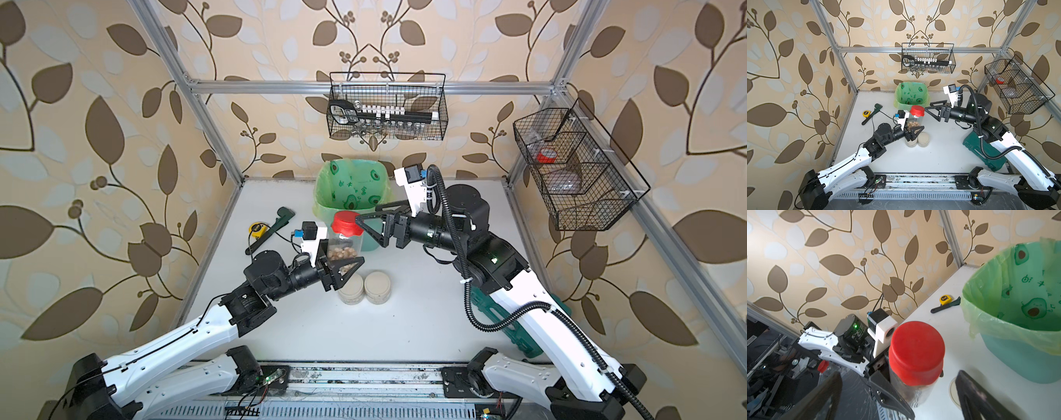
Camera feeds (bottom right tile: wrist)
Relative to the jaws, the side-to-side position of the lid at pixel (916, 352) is 2cm right.
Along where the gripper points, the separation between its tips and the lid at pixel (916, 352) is 4cm.
